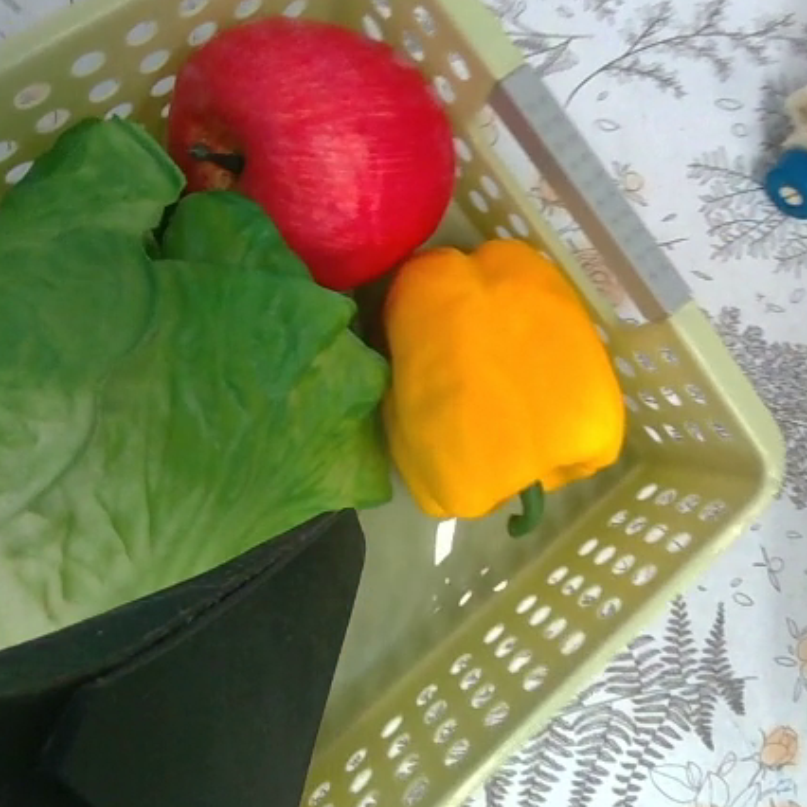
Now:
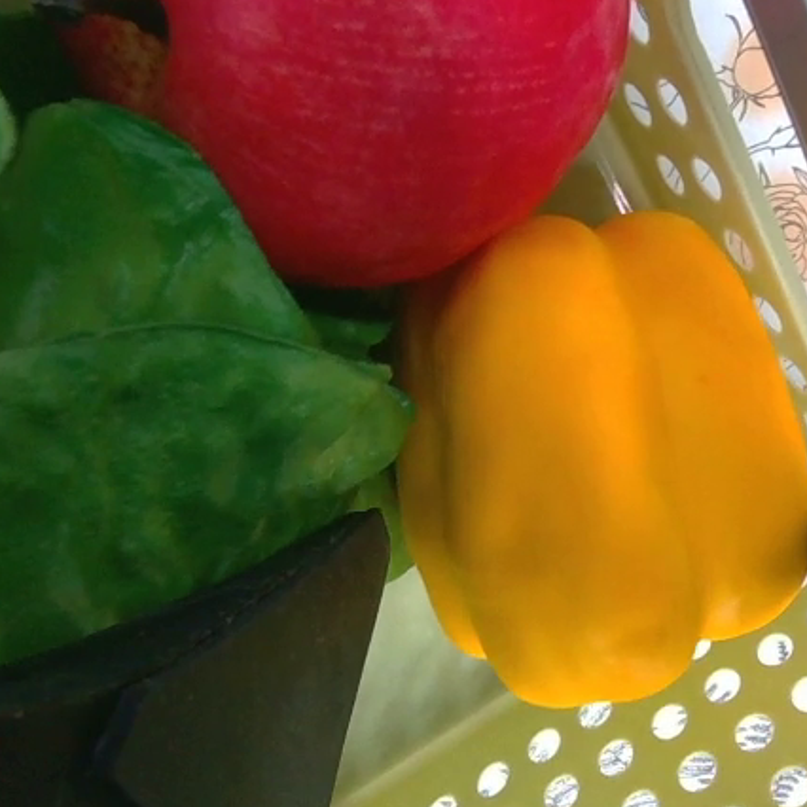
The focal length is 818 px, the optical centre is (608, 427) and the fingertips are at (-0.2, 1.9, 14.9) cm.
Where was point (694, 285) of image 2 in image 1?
[520, 269]
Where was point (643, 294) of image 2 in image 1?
[489, 275]
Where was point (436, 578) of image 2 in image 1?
[401, 443]
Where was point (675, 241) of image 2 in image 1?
[499, 251]
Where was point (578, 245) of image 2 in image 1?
[450, 256]
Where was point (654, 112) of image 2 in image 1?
[486, 202]
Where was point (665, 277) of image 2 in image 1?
[502, 266]
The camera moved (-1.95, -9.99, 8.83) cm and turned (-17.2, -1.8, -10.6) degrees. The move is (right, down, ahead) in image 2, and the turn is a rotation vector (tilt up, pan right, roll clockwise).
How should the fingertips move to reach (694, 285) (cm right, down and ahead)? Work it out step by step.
Same point in image 1: (520, 269)
Lens distortion: small
Without the rotation = (520, 269) rotated by (17.2, 1.8, 10.6) degrees = (596, -22)
Shift in y = -22 − 285 = -307 px
Pixels from centre = -22 − 427 = -449 px
Depth = (focal length × move down − pixels from centre × move ahead) / shift = (818 × (-9.99) − (-449) × 8.83) / (-307) = (-8171.82 − (-3964.67)) / (-307) = -4207.15 / (-307) = 13.7 cm
Right of the camera = (x − centre x) × depth / focal length = (694 − 608) × 13.7 / 818 = 1.4 cm
Down from the camera = (y − centre y) × depth / focal length = (285 − 427) × 13.7 / 818 = -2.4 cm
Offset = (right, down, depth) − fingertips = (1.4, -2.4, 13.7) − (-0.2, 1.9, 14.9) = (1.6, -4.3, -1.2) cm
Between the fingers? no
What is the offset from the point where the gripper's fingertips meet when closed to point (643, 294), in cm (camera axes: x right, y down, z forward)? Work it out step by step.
Same point in image 1: (489, 275)
Lens distortion: small
Without the rotation = (489, 275) rotated by (17.2, 1.8, 10.6) degrees = (561, -21)
Shift in y = -21 − 294 = -315 px
Pixels from centre = -21 − 427 = -448 px
Depth = (focal length × move down − pixels from centre × move ahead) / shift = (818 × (-9.99) − (-448) × 8.83) / (-315) = (-8171.82 − (-3955.84)) / (-315) = -4215.98 / (-315) = 13.4 cm
Right of the camera = (x − centre x) × depth / focal length = (643 − 608) × 13.4 / 818 = 0.6 cm
Down from the camera = (y − centre y) × depth / focal length = (294 − 427) × 13.4 / 818 = -2.2 cm
Offset = (right, down, depth) − fingertips = (0.6, -2.2, 13.4) − (-0.2, 1.9, 14.9) = (0.8, -4.1, -1.5) cm
Between the fingers? no
